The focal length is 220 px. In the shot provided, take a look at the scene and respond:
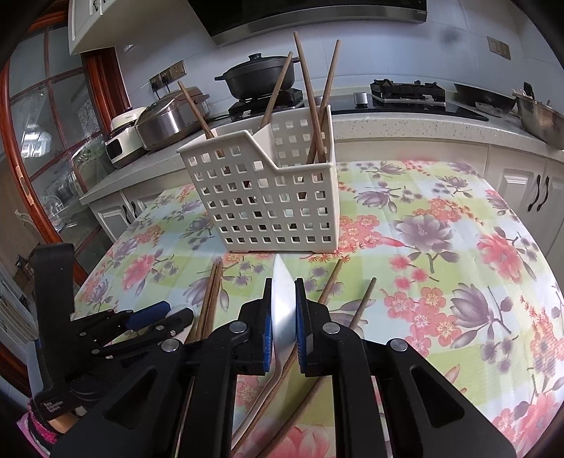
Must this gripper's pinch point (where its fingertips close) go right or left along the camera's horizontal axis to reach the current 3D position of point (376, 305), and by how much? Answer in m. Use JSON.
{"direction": "right", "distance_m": 0.084}

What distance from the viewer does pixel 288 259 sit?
0.251 metres

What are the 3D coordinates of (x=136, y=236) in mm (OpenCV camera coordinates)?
(-324, 7, 402)

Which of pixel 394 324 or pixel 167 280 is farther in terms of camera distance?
pixel 167 280

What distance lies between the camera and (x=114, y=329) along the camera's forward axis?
0.478 feet

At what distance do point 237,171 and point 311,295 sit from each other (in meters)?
0.138

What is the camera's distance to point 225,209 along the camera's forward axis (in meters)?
0.233

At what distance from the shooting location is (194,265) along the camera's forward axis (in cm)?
28.1

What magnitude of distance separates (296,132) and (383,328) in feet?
0.729

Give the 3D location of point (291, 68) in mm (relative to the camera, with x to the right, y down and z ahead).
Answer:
(25, -517, 542)

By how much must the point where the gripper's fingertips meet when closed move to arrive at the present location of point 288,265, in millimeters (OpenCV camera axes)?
(5, 0, 114)

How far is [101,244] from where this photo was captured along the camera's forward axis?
100.9 centimetres

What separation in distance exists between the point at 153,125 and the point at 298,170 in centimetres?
76.9

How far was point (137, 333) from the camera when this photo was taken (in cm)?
20.1

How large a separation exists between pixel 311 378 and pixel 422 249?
18.2cm

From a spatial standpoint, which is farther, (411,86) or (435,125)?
(411,86)

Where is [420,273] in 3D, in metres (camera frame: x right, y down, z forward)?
(0.141, 0.042, 0.190)

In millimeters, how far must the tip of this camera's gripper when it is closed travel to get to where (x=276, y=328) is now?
38

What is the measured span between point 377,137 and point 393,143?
3.7 cm

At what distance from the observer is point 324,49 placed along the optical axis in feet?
2.194

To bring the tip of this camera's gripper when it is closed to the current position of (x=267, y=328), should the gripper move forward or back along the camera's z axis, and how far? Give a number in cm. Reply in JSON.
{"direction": "back", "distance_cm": 4.7}

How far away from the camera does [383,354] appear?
2.66 inches

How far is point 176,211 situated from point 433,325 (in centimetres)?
48.5

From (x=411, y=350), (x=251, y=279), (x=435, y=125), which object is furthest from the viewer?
(x=435, y=125)

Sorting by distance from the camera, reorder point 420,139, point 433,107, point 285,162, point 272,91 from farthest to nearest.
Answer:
1. point 272,91
2. point 433,107
3. point 420,139
4. point 285,162

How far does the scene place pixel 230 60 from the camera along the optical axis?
75.8 cm
